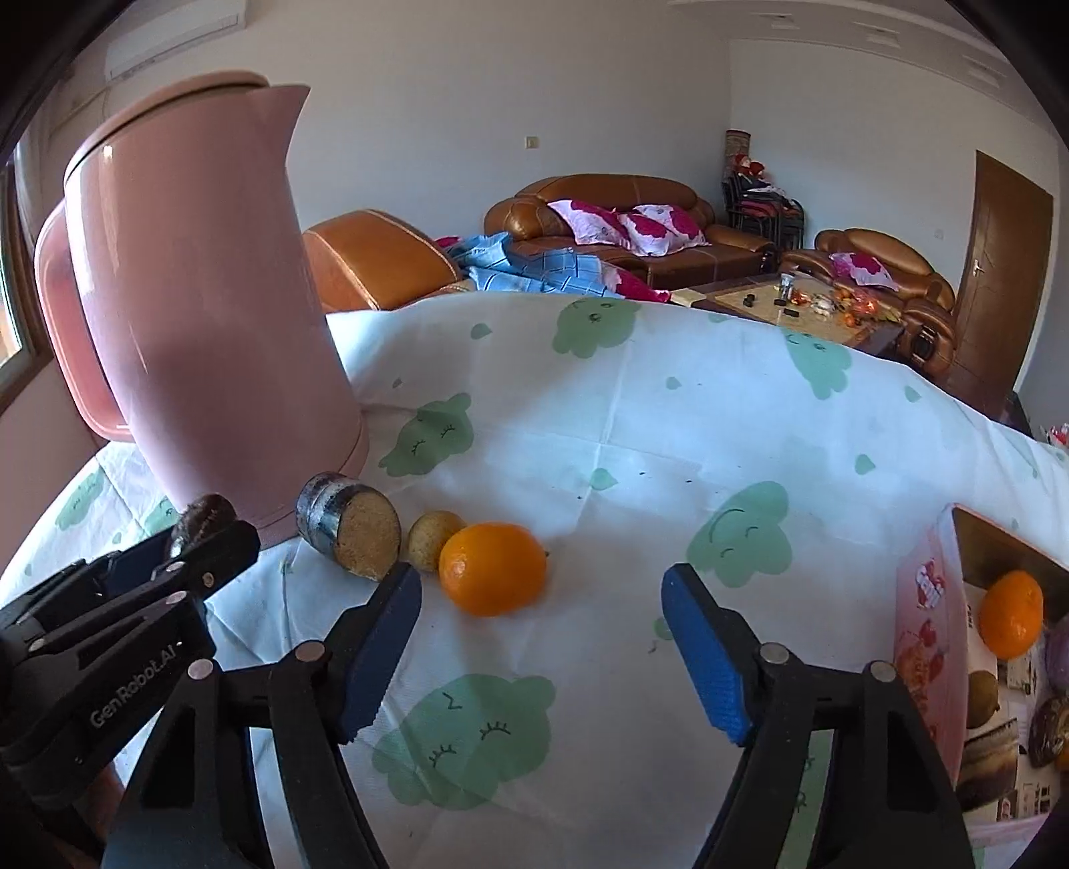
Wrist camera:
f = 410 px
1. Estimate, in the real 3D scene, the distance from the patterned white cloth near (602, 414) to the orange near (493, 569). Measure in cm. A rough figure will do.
roughly 11 cm
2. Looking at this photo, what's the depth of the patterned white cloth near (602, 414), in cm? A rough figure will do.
Depth: 21 cm.
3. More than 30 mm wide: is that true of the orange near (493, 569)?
yep
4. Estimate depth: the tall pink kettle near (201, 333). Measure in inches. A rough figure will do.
Roughly 5 in from the viewpoint.
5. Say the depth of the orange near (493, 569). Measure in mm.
Its depth is about 140 mm.
